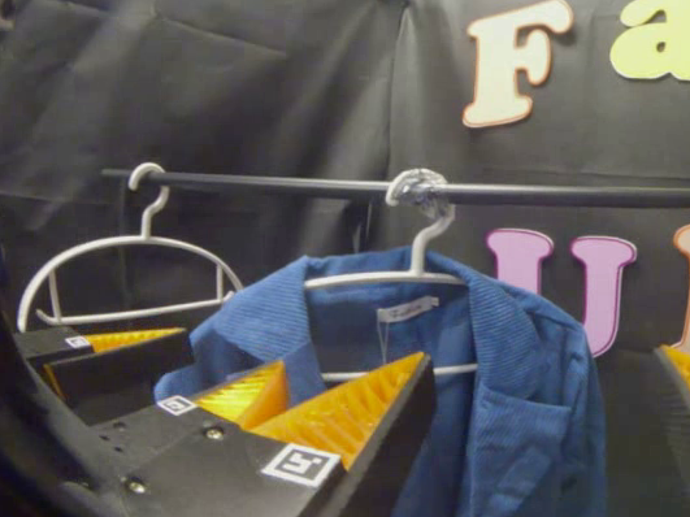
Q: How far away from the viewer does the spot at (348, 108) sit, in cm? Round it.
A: Its depth is about 92 cm.
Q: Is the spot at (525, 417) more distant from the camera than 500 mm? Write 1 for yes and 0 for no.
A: 0
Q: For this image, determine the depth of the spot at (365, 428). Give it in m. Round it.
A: Looks like 0.11 m.
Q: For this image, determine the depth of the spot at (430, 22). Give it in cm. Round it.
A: Approximately 91 cm.
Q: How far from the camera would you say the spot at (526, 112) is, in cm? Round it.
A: About 71 cm from the camera.
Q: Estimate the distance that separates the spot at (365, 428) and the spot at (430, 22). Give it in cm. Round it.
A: About 111 cm, straight-line.
